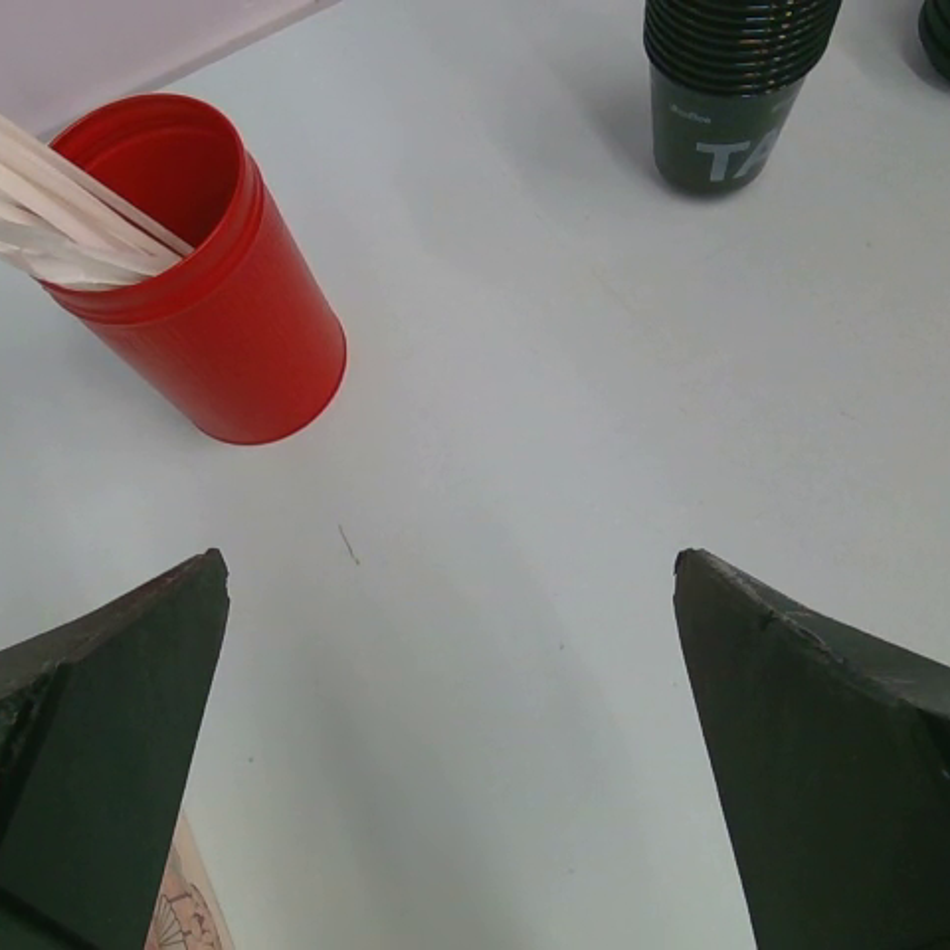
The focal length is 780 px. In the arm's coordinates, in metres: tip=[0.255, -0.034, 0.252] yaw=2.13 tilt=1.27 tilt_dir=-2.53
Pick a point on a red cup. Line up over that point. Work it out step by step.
Red cup: pixel (236, 335)
Spot straight below the gripper: (538, 707)
Offset right in the image ≈ -0.124 m
Offset up in the image ≈ 0.157 m
Image right, in the arm's axes = (cos(yaw), sin(yaw)) = (cos(2.13), sin(2.13)) = (-0.531, 0.848)
Image up, in the arm's axes = (-sin(yaw), cos(yaw)) = (-0.848, -0.531)
Move = offset right · image right + offset up · image up = -0.124 · (-0.531, 0.848) + 0.157 · (-0.848, -0.531) = (-0.067, -0.189) m
New position = tip + move = (0.255, -0.034) + (-0.067, -0.189) = (0.188, -0.223) m
Distance to move = √((-0.067)² + (-0.189)²) = 0.201 m
Lined up before moving (within 0.02 m)? 0.201 ≥ 0.02, so no
